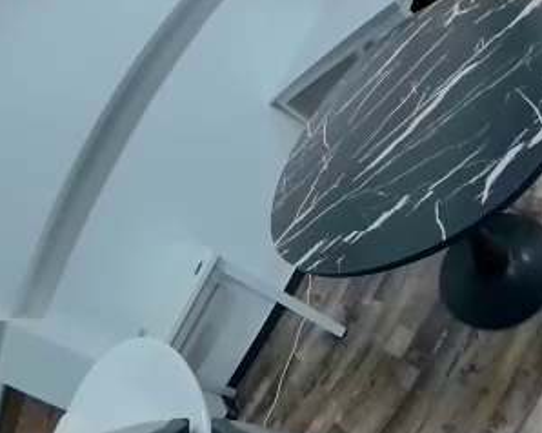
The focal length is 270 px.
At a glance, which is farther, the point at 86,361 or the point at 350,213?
the point at 86,361

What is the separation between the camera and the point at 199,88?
5.076 ft

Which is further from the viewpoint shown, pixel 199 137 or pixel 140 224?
pixel 199 137

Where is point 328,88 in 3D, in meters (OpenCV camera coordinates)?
(0.388, -0.836, 1.834)

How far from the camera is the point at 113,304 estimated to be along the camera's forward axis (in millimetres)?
1318

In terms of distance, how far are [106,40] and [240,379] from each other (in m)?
2.203

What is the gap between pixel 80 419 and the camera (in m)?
0.115

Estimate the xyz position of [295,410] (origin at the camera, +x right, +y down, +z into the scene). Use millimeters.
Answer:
(163, 925, 1153)

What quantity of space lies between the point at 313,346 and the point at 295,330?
20.9cm

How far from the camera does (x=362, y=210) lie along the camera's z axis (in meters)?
0.494

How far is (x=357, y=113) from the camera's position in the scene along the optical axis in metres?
0.712

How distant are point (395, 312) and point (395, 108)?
85.3 centimetres

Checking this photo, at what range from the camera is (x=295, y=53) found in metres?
1.786

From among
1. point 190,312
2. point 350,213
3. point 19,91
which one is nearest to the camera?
point 350,213

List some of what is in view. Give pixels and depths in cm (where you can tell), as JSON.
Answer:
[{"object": "plate", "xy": [139, 410], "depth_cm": 11.2}, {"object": "single dark pedestal", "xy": [502, 273]}]

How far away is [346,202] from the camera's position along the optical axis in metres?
0.545

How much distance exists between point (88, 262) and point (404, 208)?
1.484 m

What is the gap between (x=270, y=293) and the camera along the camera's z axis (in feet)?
3.534
